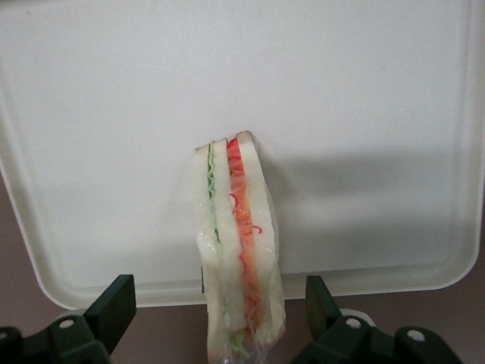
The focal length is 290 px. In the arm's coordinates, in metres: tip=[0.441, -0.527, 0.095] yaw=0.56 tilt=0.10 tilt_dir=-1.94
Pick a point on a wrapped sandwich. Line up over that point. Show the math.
Wrapped sandwich: at (235, 250)
Going straight down, the gripper lands at: (222, 280)
Offset right in the picture ≈ 0.006 m
Offset up in the picture ≈ 0.014 m
Picture right, in the arm's axes = (cos(yaw), sin(yaw)) = (cos(0.56), sin(0.56)) = (0.847, 0.531)
Picture up, in the arm's axes = (-sin(yaw), cos(yaw)) = (-0.531, 0.847)
Move = offset right * picture right + offset up * picture up = 0.006 * (0.847, 0.531) + 0.014 * (-0.531, 0.847) = (-0.002, 0.015) m
Goal = tip + move = (0.441, -0.527) + (-0.002, 0.015) = (0.439, -0.512) m
Length of the move = sqrt((-0.002)^2 + 0.015^2) = 0.015 m
Lined up before moving (within 0.02 m)? 0.015 < 0.02, so yes
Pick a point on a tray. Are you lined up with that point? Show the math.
Tray: at (114, 114)
Going straight down, the gripper lands at: (222, 280)
Offset right in the picture ≈ -0.098 m
Offset up in the picture ≈ 0.092 m
Picture right, in the arm's axes = (cos(yaw), sin(yaw)) = (cos(0.56), sin(0.56)) = (0.847, 0.531)
Picture up, in the arm's axes = (-sin(yaw), cos(yaw)) = (-0.531, 0.847)
Move = offset right * picture right + offset up * picture up = -0.098 * (0.847, 0.531) + 0.092 * (-0.531, 0.847) = (-0.132, 0.026) m
Goal = tip + move = (0.441, -0.527) + (-0.132, 0.026) = (0.309, -0.501) m
Length of the move = sqrt((-0.132)^2 + 0.026^2) = 0.135 m
Lined up (within 0.02 m)? 0.135 >= 0.02, so no
